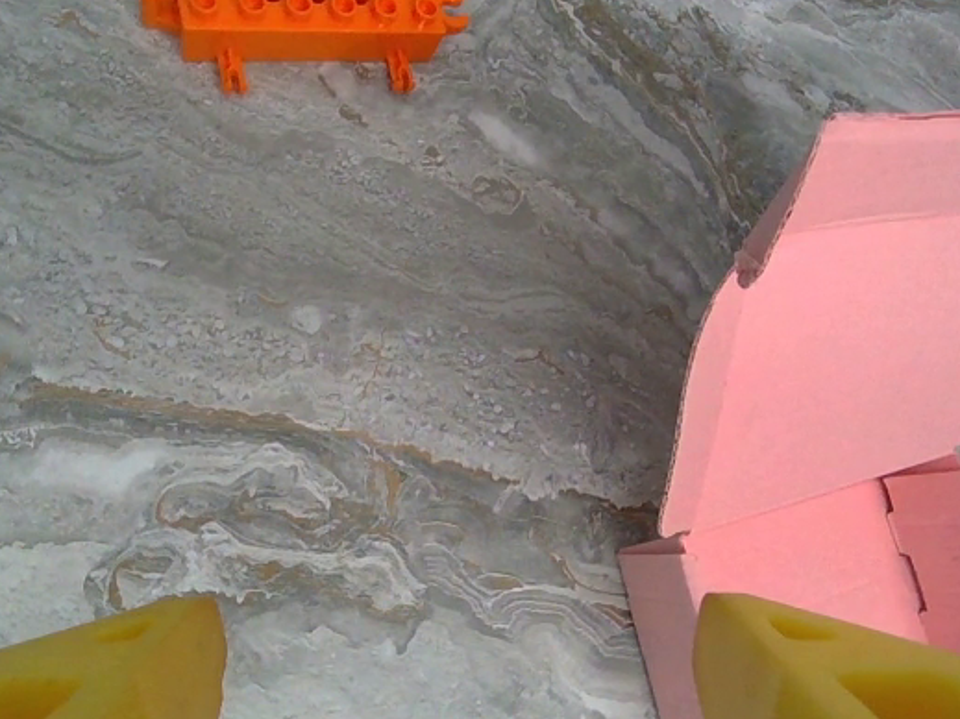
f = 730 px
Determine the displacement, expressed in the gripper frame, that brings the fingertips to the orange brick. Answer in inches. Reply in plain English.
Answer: Roughly 2.9 in to the left, 3.0 in up and 8.0 in forward.
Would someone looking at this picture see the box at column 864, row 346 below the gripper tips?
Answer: No.
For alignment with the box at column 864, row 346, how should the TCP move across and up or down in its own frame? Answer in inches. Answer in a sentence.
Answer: The sideways and vertical offset from the gripper's axis to the box at column 864, row 346 is 5.3 in to the right and 1.0 in down.
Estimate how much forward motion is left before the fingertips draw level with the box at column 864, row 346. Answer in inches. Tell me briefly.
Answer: Something like 6.0 in.
